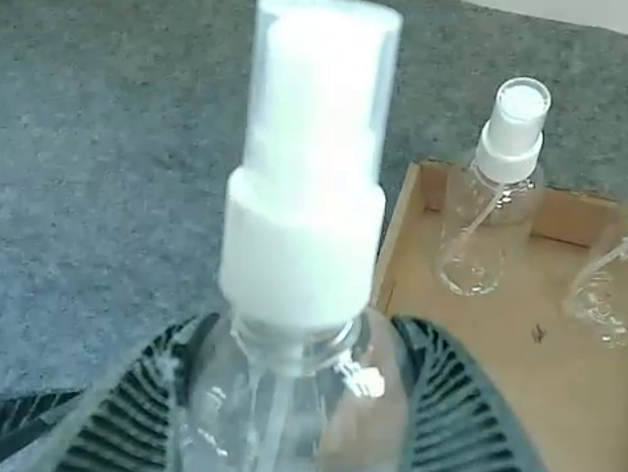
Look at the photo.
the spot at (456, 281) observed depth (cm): 30.9
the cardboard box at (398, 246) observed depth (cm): 30.6
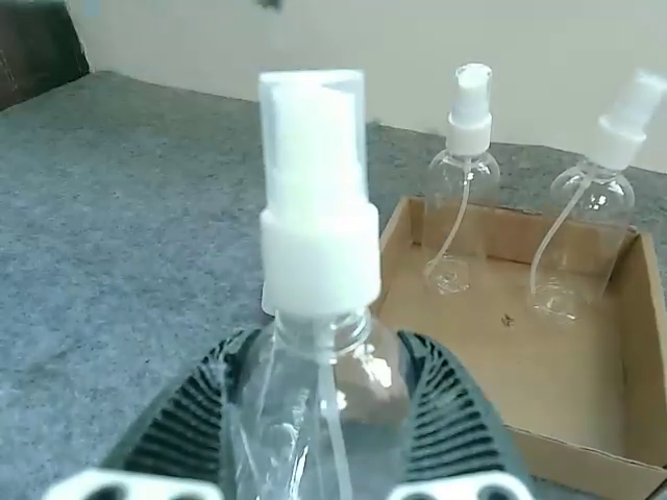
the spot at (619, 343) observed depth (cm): 27.1
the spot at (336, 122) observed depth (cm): 7.8
